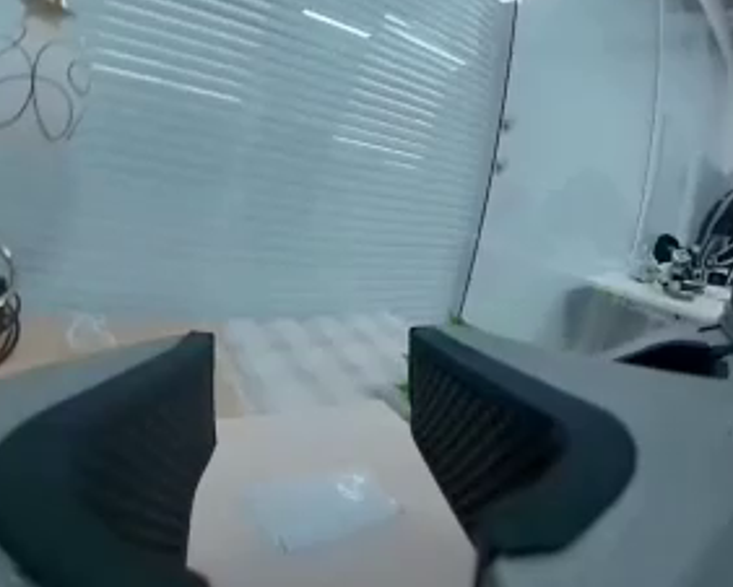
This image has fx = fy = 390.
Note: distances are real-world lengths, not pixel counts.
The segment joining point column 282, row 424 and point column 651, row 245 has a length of seventy-six inches.
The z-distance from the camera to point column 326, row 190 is twenty-five inches.
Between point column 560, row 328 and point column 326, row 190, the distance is forty inches.
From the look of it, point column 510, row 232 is thirty-eight inches from the camera.
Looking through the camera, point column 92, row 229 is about eighteen inches away.
